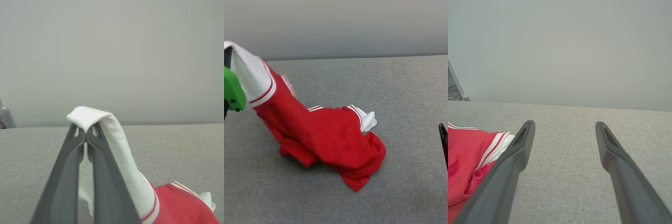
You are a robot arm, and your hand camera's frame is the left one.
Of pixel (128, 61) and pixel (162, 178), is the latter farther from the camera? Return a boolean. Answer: false
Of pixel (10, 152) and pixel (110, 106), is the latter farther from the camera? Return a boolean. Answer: true
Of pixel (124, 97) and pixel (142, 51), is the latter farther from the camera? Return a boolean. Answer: false
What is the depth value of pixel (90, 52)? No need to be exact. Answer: 0.50 m
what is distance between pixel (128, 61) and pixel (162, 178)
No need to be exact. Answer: 0.38 m
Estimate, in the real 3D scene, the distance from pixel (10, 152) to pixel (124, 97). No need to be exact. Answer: 0.47 m
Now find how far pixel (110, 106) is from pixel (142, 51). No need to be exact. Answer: 0.26 m
